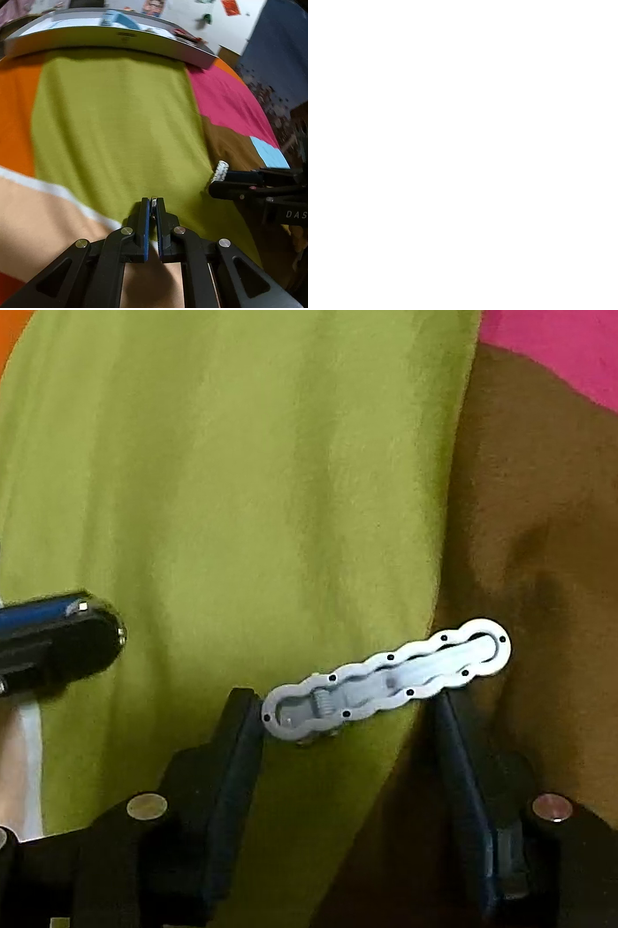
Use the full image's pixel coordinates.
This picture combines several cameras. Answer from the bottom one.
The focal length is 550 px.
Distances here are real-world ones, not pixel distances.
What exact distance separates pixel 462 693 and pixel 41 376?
191 millimetres

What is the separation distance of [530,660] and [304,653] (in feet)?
0.169

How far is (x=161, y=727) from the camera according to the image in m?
0.132

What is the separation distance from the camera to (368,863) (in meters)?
0.104

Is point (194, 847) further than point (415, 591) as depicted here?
No

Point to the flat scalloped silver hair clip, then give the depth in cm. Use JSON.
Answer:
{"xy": [388, 672], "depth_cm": 11.1}

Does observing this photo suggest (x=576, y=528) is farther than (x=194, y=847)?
Yes

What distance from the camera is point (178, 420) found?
14.9 cm

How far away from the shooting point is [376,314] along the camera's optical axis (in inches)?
5.07

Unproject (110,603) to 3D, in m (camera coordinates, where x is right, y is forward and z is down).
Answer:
(-0.056, 0.147, -0.003)

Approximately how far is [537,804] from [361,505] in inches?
3.22

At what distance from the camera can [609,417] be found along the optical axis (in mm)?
104

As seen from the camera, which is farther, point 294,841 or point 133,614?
point 133,614

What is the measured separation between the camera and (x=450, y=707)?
0.331 ft

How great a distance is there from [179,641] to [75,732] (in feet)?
0.134

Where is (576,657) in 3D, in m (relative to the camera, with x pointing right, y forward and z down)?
(0.052, 0.097, 0.008)

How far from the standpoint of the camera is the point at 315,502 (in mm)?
132

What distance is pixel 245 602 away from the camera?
0.134 meters
